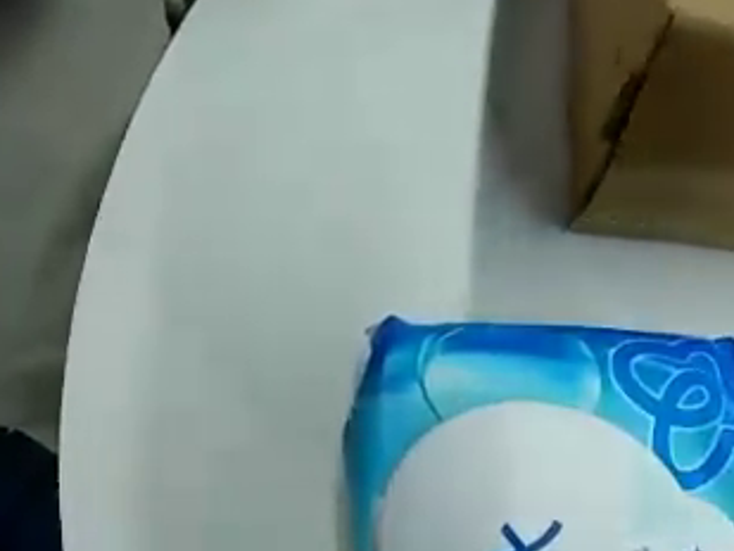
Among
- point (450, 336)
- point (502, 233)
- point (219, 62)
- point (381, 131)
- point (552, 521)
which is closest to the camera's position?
point (552, 521)

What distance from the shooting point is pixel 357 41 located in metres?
0.200

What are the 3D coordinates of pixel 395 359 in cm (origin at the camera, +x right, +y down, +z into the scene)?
(0.6, 1.7, 9.8)

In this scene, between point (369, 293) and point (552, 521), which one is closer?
point (552, 521)

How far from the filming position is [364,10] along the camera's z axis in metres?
0.207

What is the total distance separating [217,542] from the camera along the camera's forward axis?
142 millimetres

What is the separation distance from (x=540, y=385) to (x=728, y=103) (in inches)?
2.73

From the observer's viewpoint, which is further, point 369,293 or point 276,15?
point 276,15

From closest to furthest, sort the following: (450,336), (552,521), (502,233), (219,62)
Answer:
(552,521) → (450,336) → (502,233) → (219,62)

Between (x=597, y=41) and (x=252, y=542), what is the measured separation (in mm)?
181

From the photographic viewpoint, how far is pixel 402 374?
0.316 feet

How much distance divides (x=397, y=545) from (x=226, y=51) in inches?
8.73

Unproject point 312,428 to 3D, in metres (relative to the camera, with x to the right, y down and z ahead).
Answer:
(-0.018, 0.045, 0.146)

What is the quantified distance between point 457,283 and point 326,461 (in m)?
0.066

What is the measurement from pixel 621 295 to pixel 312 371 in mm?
98

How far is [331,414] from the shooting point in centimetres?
14.6

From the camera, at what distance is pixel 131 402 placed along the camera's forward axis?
0.544ft

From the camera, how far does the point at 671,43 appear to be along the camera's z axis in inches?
2.70

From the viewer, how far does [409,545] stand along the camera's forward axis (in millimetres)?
78

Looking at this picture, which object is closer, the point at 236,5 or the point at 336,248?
the point at 336,248

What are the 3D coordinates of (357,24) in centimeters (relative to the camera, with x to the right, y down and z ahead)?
(-1.3, -11.1, 20.4)

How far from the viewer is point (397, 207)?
16.5 cm
